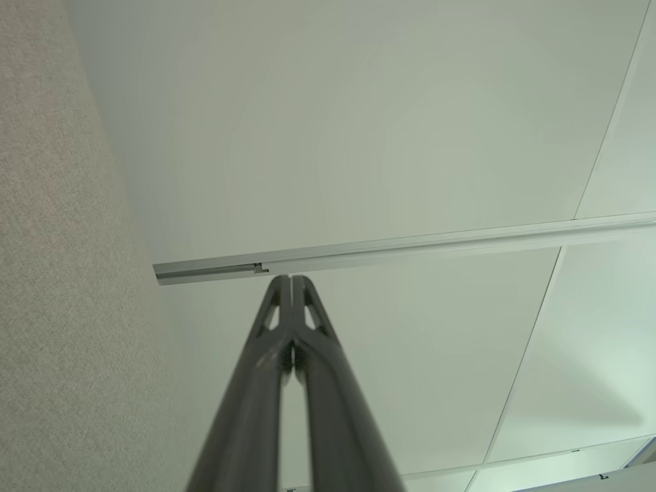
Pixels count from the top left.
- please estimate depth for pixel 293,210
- approximately 0.726 m
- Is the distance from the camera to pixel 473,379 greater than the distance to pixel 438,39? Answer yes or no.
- yes
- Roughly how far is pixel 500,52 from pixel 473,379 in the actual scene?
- approximately 0.927 m
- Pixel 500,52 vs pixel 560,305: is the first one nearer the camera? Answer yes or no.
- yes
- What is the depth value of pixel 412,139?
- approximately 0.702 m
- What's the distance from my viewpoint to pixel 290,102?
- approximately 0.623 m
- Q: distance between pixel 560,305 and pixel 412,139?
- approximately 0.707 m
